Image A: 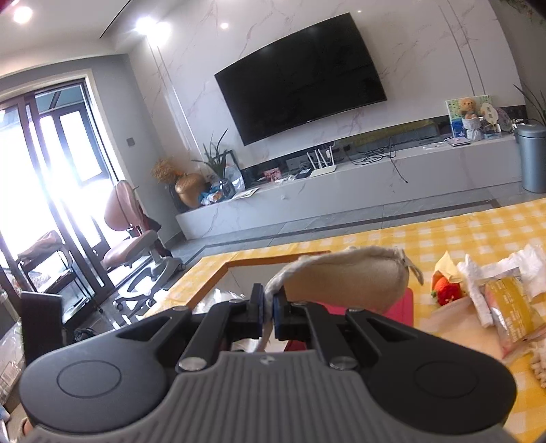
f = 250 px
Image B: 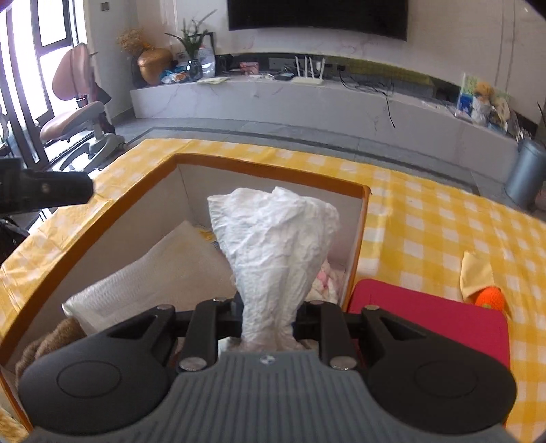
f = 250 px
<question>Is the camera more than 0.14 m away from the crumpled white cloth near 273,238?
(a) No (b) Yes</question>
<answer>(a) No</answer>
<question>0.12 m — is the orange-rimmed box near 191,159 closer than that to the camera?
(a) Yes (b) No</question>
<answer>(b) No</answer>
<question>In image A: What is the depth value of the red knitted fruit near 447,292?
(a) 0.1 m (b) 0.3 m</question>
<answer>(b) 0.3 m</answer>
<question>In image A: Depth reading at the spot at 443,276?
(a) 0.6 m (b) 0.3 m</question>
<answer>(b) 0.3 m</answer>
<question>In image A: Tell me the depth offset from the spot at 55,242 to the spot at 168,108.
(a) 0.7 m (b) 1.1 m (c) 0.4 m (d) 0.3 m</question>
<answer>(a) 0.7 m</answer>
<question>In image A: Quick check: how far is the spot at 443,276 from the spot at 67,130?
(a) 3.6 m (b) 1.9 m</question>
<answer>(a) 3.6 m</answer>
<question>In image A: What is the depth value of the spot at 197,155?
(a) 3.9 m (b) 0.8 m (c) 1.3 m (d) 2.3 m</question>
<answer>(d) 2.3 m</answer>
